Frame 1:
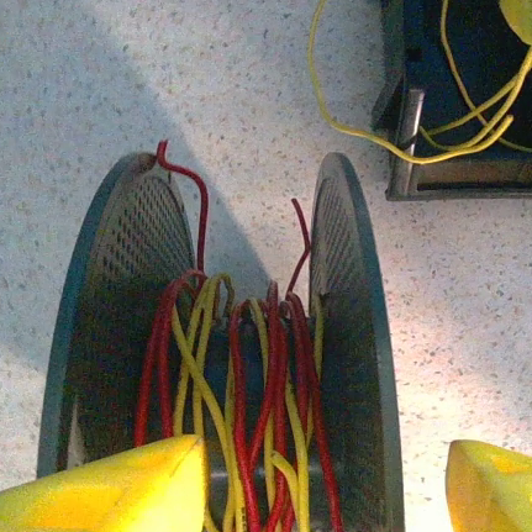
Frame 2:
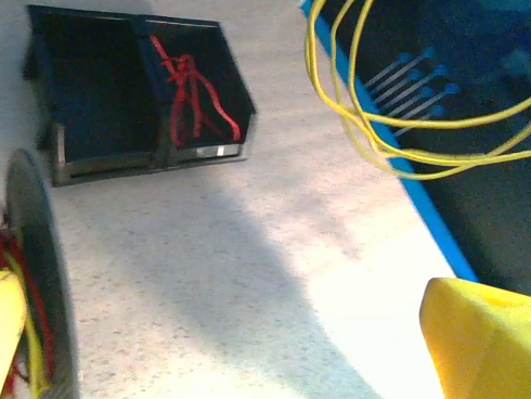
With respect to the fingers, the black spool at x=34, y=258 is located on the left.
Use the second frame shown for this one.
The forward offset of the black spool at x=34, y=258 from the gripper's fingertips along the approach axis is 12 cm.
